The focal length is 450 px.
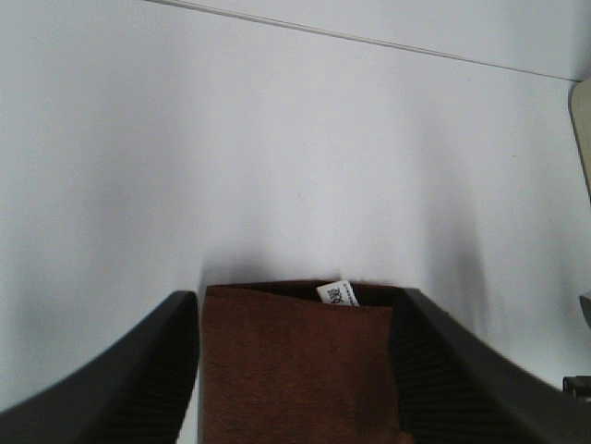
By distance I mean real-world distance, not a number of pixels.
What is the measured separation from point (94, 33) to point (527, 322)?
413 millimetres

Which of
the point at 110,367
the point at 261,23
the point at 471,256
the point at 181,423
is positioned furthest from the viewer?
the point at 471,256

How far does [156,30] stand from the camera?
29.6cm

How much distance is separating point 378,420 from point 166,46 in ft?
0.923

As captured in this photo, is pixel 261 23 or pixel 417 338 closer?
pixel 417 338

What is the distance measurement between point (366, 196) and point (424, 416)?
0.851 feet

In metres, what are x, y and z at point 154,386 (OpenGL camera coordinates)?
(-0.026, -0.035, -0.087)

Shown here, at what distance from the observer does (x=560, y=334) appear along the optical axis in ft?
1.410

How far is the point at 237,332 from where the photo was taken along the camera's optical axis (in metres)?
0.277

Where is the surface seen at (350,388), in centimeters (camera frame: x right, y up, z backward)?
(3.7, -12.2, -30.0)

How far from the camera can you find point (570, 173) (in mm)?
469

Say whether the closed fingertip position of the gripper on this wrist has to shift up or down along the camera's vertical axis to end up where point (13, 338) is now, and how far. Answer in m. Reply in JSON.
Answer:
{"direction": "down", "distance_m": 0.039}

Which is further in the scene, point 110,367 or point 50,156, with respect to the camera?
point 50,156

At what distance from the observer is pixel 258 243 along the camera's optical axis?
306 millimetres

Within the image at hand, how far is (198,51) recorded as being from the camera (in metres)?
0.307

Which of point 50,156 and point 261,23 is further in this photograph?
point 261,23

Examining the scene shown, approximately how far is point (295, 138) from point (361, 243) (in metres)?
0.093

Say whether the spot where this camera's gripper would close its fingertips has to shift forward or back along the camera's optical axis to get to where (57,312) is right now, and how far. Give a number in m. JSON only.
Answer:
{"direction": "forward", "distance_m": 0.129}

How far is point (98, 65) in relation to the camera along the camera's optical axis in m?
0.277

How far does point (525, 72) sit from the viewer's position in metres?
0.460

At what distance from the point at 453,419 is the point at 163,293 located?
22.1 centimetres

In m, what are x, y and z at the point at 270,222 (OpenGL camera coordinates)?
(-0.016, -0.014, -0.313)

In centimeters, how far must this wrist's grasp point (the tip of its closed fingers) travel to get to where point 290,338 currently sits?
17.6

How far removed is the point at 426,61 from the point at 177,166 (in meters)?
0.241

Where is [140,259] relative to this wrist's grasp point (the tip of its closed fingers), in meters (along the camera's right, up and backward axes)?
(-0.091, -0.002, -0.151)

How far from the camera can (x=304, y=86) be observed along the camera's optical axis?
0.341m

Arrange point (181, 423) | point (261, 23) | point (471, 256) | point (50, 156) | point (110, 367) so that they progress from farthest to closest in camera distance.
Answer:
point (471, 256) > point (261, 23) > point (50, 156) > point (181, 423) > point (110, 367)
